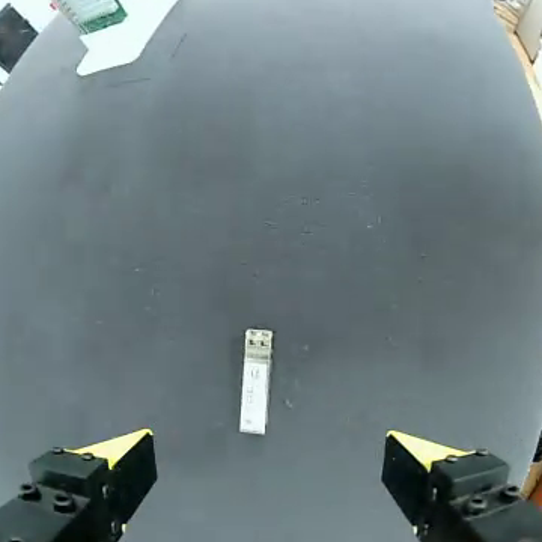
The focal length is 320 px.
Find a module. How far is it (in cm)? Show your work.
Location: (253, 381)
Edge pixels: (252, 432), (259, 329)
Apparent span = sqrt((259 - 252)^2 + (432 - 329)^2) = 103 px
Actual span ≈ 5.7 cm
Depth = focal length * actual span / apparent span = 320 * 5.7 / 103 = 17.7 cm
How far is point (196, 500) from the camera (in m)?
0.167
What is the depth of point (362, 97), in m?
0.177
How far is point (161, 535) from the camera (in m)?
0.167
